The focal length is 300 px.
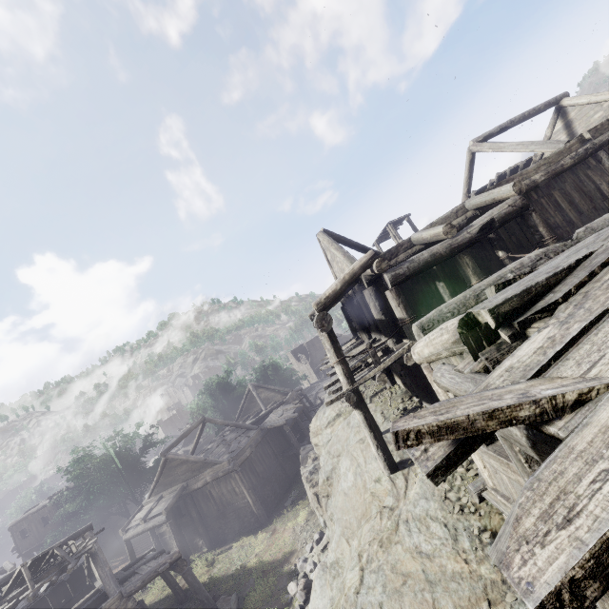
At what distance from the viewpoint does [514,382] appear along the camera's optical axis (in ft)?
7.64

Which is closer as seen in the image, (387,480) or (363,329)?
(387,480)

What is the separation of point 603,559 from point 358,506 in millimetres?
9629

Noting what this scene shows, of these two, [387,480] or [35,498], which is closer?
[387,480]

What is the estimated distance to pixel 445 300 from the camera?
1083 cm

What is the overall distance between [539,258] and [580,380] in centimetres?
421

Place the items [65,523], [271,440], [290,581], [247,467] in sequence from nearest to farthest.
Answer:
[290,581]
[247,467]
[271,440]
[65,523]

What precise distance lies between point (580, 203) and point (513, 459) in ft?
39.4

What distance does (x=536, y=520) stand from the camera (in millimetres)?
1449

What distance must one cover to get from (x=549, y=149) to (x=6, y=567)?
1675 inches

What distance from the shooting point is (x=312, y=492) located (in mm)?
15812

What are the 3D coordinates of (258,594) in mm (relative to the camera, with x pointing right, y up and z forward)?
(-2040, -12809, 13461)

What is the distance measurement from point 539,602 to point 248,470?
957 inches

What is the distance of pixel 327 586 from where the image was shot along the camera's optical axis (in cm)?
883

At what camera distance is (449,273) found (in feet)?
35.8

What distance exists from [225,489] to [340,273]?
17.2m

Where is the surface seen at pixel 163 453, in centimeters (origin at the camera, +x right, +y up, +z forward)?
(-1041, -1097, 2242)

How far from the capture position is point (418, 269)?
8828mm

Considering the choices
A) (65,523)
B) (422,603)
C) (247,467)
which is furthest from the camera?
(65,523)

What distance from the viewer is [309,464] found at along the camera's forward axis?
1888 cm

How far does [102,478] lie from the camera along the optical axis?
3108 centimetres

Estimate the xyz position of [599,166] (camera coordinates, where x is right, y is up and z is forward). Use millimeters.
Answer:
(10560, 4948, 10883)

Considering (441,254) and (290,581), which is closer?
(441,254)
